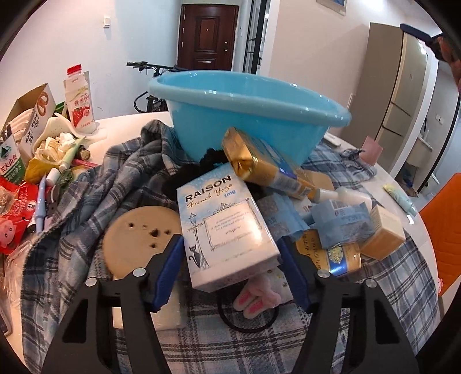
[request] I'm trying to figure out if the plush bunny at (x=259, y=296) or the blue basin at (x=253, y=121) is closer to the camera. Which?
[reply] the plush bunny
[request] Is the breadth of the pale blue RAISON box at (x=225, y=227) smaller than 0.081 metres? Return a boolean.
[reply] true
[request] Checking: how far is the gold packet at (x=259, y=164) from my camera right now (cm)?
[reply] 12.0 centimetres
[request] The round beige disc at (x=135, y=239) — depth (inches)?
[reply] 4.9 inches
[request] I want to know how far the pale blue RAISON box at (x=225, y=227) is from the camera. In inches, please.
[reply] 4.3 inches
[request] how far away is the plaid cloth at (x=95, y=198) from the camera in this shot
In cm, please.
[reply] 15.4 centimetres
